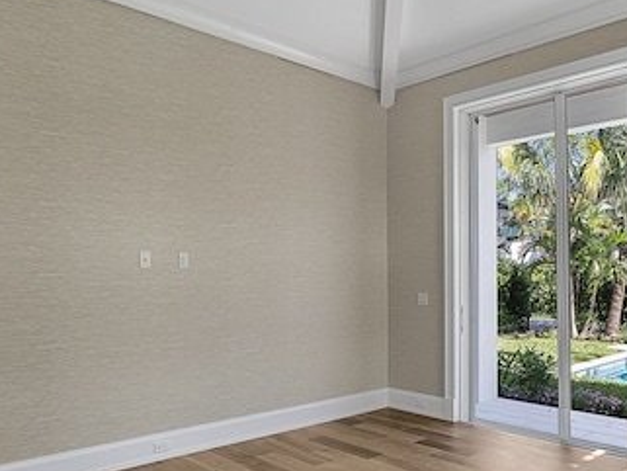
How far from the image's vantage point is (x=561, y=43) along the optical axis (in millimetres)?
4398

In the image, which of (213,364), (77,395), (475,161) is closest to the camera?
(77,395)

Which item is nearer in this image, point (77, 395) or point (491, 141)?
point (77, 395)

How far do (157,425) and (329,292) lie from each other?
191 cm

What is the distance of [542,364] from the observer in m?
4.82

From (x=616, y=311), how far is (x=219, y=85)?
3727mm

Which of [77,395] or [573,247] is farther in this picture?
[573,247]

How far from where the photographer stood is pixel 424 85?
5464 millimetres

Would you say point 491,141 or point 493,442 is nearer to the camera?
point 493,442

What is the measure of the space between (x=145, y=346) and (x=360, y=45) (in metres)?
3.25

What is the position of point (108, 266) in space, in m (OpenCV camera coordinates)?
(-1.37, 0.22, 3.91)

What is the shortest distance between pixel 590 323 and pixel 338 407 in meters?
2.35

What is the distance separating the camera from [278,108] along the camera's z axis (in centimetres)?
494

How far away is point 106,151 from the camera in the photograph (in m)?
3.96

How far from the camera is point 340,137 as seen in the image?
17.7 feet

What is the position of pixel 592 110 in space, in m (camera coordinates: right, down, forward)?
(2.27, -1.00, 4.42)

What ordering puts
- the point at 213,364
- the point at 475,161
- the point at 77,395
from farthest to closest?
1. the point at 475,161
2. the point at 213,364
3. the point at 77,395

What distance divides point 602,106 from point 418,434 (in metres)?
3.05

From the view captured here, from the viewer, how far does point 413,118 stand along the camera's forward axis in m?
5.56

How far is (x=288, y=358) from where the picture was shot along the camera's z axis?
4.85 m

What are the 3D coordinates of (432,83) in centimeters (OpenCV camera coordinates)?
(117, -145, 540)

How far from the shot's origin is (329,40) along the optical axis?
16.7 ft

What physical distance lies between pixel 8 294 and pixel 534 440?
12.8 ft
